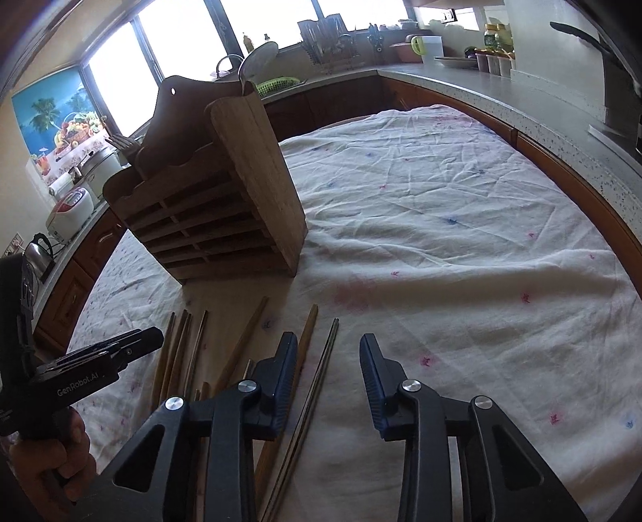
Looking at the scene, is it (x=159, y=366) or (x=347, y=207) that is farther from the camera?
(x=347, y=207)

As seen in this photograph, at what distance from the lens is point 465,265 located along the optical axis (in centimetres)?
15.0

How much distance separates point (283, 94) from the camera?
89.8cm

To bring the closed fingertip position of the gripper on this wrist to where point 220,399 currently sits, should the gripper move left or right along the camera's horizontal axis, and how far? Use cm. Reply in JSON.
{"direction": "left", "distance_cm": 3.6}

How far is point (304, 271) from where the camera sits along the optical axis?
7.54 inches

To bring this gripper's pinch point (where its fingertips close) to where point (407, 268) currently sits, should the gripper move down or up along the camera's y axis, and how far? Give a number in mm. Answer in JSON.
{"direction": "up", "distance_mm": 41}

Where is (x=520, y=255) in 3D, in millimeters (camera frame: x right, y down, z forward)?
(142, -14, 140)

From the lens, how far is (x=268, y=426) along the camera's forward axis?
6.6 centimetres

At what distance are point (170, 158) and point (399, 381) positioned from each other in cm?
19.1

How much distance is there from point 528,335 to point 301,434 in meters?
0.14

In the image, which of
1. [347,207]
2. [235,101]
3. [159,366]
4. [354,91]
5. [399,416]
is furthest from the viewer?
[354,91]

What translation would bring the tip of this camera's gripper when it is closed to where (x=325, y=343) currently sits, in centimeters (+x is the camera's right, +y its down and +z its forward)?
(-0.2, 0.5, 1.9)

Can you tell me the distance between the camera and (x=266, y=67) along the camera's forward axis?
111.9 centimetres

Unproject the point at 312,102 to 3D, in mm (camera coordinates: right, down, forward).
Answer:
(-64, -799, 937)

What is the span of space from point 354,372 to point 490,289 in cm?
10.0

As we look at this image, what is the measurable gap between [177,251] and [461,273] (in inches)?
8.94

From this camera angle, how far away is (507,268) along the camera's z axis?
0.13m

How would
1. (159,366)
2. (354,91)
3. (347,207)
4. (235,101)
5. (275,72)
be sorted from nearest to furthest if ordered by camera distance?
(235,101), (159,366), (347,207), (354,91), (275,72)

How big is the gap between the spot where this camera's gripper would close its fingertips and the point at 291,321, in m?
0.04

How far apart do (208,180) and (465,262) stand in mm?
176

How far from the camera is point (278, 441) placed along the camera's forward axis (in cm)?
11.4

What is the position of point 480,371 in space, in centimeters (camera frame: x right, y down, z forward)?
(8.3, 5.2, 10.7)

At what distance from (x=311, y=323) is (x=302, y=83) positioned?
4.092ft

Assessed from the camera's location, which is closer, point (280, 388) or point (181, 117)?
point (280, 388)

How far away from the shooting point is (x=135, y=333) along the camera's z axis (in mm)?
147

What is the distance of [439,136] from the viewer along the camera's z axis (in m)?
0.29

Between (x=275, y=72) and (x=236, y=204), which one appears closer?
(x=236, y=204)
